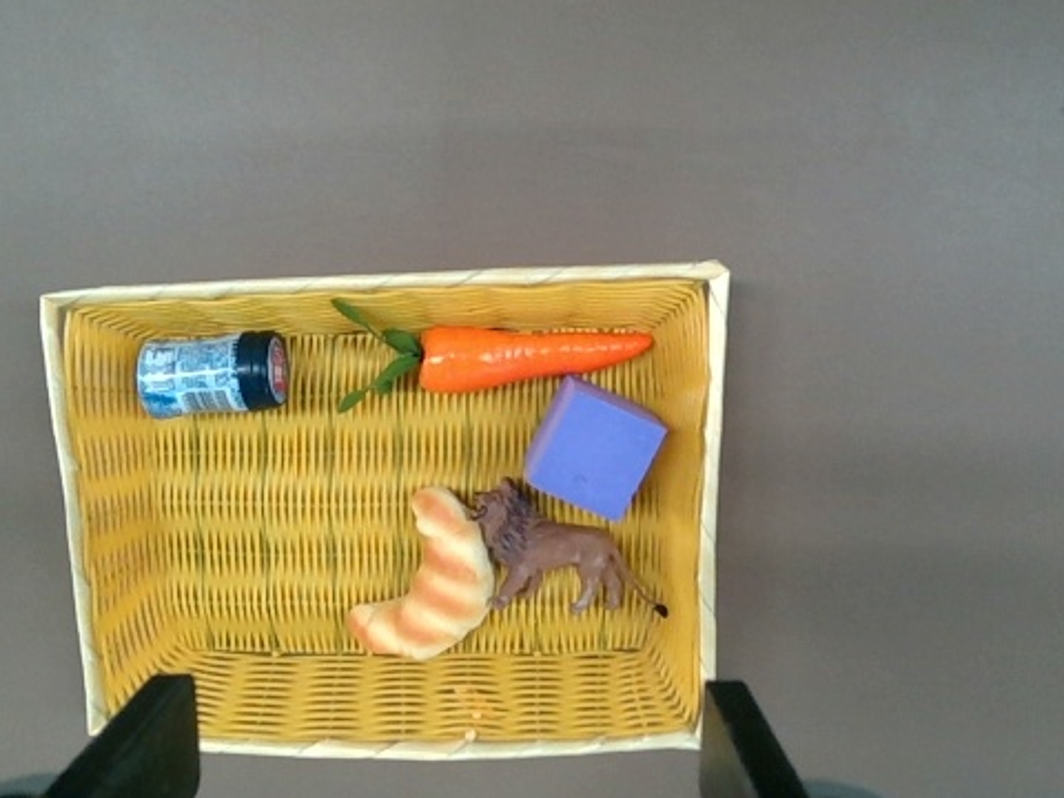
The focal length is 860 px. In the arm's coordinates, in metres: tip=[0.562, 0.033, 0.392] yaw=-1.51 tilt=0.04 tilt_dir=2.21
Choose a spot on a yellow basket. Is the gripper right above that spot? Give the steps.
Yellow basket: at (227, 533)
Where the gripper would land: (513, 396)
Offset right in the image ≈ -0.191 m
Offset up in the image ≈ -0.090 m
Image right, in the arm's axes = (cos(yaw), sin(yaw)) = (cos(-1.51), sin(-1.51)) = (0.061, -0.998)
Image up, in the arm's axes = (-sin(yaw), cos(yaw)) = (0.998, 0.061)
Move = offset right · image right + offset up · image up = -0.191 · (0.061, -0.998) + (-0.090) · (0.998, 0.061) = (-0.101, 0.185) m
New position = tip + move = (0.562, 0.033) + (-0.101, 0.185) = (0.461, 0.218) m
Length of the move = √((-0.101)² + 0.185²) = 0.211 m
Lined up (within 0.02 m)? 0.211 ≥ 0.02, so no
